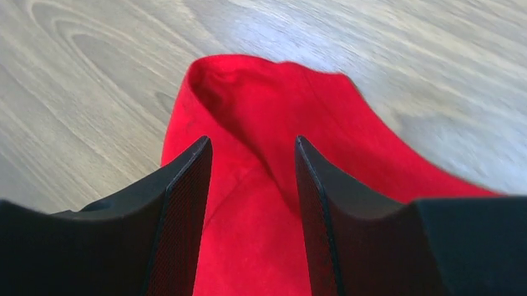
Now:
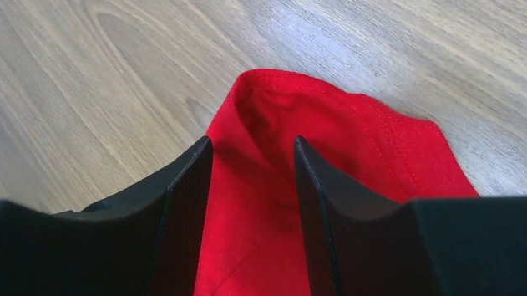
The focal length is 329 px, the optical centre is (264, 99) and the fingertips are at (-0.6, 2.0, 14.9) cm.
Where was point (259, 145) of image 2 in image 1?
[217, 118]
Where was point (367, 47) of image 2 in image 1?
[288, 26]
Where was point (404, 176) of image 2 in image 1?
[326, 118]
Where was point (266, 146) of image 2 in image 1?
[223, 118]
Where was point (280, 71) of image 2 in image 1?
[224, 55]
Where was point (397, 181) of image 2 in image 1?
[322, 124]
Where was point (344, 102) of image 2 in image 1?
[275, 70]
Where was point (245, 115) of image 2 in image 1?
[202, 96]
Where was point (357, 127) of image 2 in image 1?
[286, 87]
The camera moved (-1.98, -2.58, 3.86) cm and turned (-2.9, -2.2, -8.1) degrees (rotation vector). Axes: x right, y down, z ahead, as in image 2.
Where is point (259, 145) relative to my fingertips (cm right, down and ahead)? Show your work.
Same point in image 1: (217, 118)
Lens distortion: small
With the camera's turn undone = (217, 118) rotated by (2.9, 2.2, 8.1) degrees = (229, 95)
Disparity in y = 95 - 145 = -50 px
Pixels from centre = 95 - 99 = -4 px
Depth = (focal length * move down - pixels from centre * move ahead) / disparity = (329 * (-2.58) - (-4) * 3.86) / (-50) = (-848.82 - (-15.44)) / (-50) = -833.38 / (-50) = 16.7 cm
Right of the camera = (x - centre x) * depth / focal length = (259 - 264) * 16.7 / 329 = -0.3 cm
Down from the camera = (y - centre y) * depth / focal length = (145 - 99) * 16.7 / 329 = 2.3 cm
Offset = (right, down, depth) - fingertips = (-0.3, 2.3, 16.7) - (-0.6, 2.0, 14.9) = (0.3, 0.3, 1.8) cm
Between the fingers? maybe
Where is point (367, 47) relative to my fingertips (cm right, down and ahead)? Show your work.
Same point in image 1: (288, 26)
Lens distortion: small
With the camera's turn undone = (288, 26) rotated by (2.9, 2.2, 8.1) degrees = (312, 13)
Disparity in x = 312 - 367 = -55 px
Pixels from centre = 312 - 264 = 48 px
Depth = (focal length * move right - pixels from centre * move ahead) / disparity = (329 * (-1.98) - 48 * 3.86) / (-55) = (-651.42 - 185.28) / (-55) = -836.7 / (-55) = 15.2 cm
Right of the camera = (x - centre x) * depth / focal length = (367 - 264) * 15.2 / 329 = 4.8 cm
Down from the camera = (y - centre y) * depth / focal length = (47 - 99) * 15.2 / 329 = -2.4 cm
Offset = (right, down, depth) - fingertips = (4.8, -2.4, 15.2) - (-0.6, 2.0, 14.9) = (5.4, -4.4, 0.3) cm
Between the fingers? no
